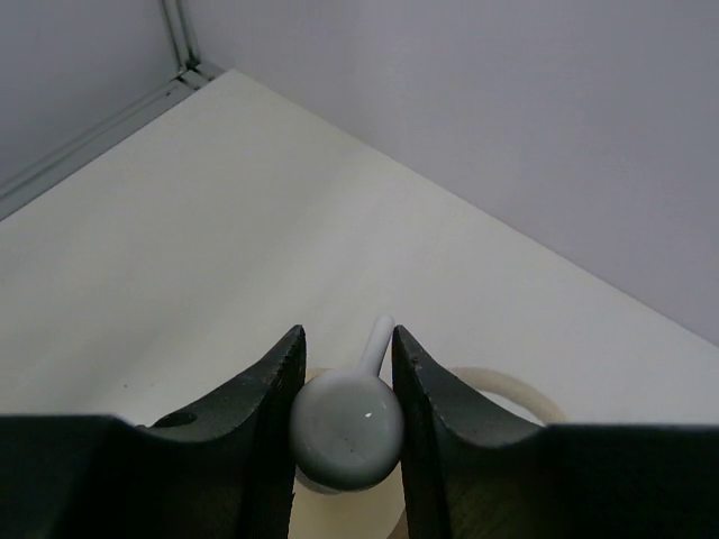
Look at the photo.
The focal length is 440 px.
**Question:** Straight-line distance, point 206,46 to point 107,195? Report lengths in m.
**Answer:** 0.296 meters

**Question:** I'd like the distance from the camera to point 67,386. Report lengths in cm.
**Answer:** 40.8 centimeters from the camera.

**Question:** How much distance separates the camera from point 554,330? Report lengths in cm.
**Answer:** Looks like 49.6 centimeters.

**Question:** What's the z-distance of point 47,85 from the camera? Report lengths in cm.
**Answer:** Close to 55.0 centimeters.

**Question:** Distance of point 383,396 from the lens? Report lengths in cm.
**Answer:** Approximately 10.6 centimeters.

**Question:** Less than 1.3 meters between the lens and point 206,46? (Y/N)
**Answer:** Y

